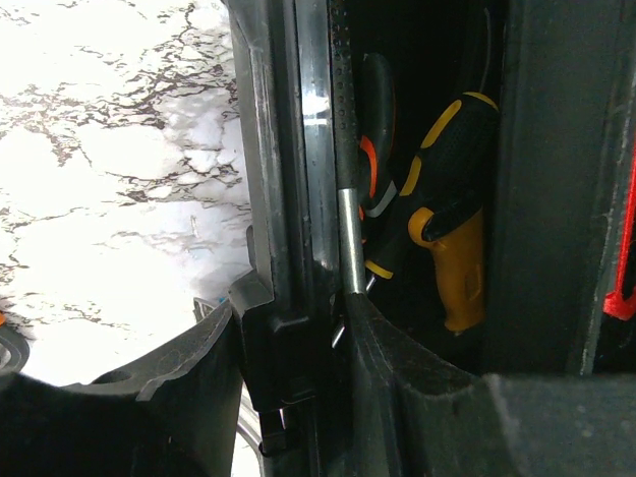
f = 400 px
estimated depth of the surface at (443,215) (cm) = 17.9
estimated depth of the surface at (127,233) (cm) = 18.1
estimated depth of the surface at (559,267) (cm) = 13.5
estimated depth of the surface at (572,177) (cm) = 12.4
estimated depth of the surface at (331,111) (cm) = 11.9
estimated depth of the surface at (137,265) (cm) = 18.6
